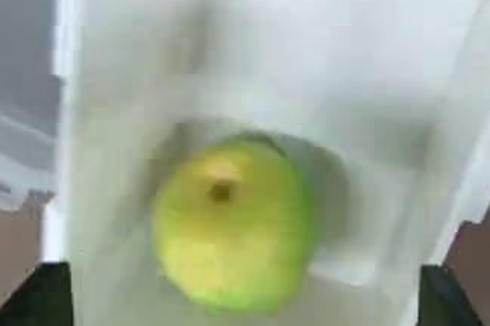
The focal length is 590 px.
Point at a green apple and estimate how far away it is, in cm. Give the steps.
Pixel: (235, 211)
Edges: (234, 138), (234, 310)
Size in pixels = 310 - 138 = 172 px
Real size ≈ 8.1 cm
Depth = focal length * real size / size in pixels = 590 * 8.1 / 172 = 27.8 cm
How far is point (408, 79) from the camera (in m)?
0.29
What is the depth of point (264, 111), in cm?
31.8
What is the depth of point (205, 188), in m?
0.28
